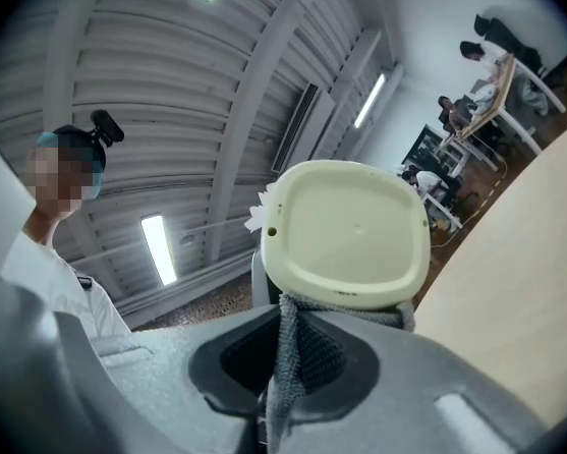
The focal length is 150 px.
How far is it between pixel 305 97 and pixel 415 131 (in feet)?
10.76

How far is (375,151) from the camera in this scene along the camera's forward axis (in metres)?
3.53

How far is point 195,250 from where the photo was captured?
106.73 inches

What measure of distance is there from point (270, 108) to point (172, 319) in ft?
12.00

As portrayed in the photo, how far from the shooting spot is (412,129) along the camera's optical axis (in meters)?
2.81

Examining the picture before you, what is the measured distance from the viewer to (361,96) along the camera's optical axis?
9.294ft

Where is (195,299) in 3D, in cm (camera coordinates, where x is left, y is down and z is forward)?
(165.7, 136.5, 253.4)

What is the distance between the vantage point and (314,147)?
8.720ft

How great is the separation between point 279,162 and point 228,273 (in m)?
2.48

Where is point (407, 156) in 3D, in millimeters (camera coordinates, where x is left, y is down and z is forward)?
(-3212, -1859, 3126)

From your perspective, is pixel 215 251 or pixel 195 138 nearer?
pixel 195 138

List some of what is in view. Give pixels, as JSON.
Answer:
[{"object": "cloth", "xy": [290, 345]}]

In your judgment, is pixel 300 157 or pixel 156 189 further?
pixel 300 157

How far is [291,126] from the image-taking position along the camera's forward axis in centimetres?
200.3

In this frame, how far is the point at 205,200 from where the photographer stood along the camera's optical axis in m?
2.17

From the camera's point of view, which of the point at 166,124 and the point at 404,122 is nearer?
the point at 166,124

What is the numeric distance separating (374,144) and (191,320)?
5.72m

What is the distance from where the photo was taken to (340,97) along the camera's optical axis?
2.18 m
